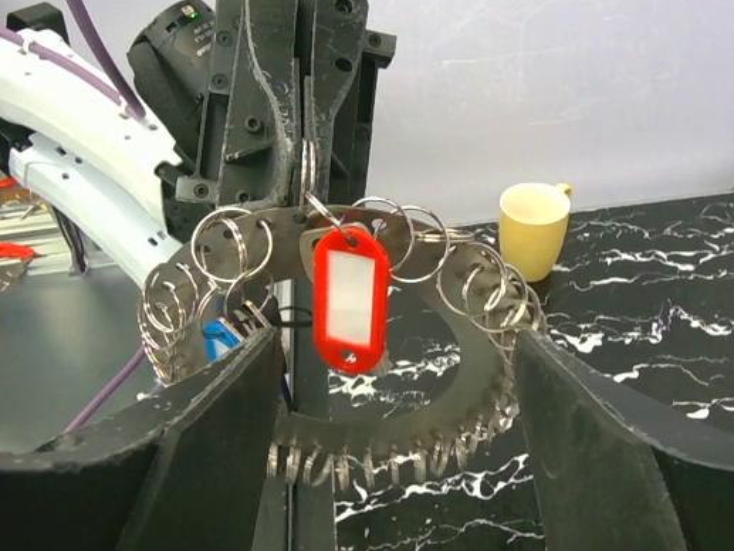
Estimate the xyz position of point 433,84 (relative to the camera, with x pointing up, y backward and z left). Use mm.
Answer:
(248, -715, -87)

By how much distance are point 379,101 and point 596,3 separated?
29.4 centimetres

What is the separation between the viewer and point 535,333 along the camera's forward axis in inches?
5.28

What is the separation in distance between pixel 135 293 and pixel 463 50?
0.527 metres

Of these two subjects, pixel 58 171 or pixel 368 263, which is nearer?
pixel 368 263

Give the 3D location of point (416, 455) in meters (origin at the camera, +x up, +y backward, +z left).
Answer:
(-0.052, -0.161, -0.015)

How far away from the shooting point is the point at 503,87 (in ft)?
2.371

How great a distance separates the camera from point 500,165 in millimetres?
802

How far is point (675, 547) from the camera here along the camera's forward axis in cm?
6.0

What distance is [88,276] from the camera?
78.4 cm

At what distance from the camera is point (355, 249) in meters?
0.152

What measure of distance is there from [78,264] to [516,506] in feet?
2.123

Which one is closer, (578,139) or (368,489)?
(368,489)

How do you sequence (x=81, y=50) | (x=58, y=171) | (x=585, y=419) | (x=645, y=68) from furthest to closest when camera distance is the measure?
(x=645, y=68) → (x=81, y=50) → (x=58, y=171) → (x=585, y=419)

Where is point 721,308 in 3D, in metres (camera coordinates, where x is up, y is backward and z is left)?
(-0.039, -0.622, -0.416)

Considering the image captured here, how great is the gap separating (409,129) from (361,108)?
52.3cm

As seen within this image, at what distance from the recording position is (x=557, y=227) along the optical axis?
618mm

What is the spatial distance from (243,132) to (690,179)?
83.3cm

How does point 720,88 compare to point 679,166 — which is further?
point 679,166

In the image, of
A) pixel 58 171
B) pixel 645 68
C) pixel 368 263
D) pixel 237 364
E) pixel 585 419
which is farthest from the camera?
pixel 645 68

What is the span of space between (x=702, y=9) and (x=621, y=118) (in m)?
0.162

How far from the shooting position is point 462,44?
0.683 m

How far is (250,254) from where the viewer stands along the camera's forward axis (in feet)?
0.536
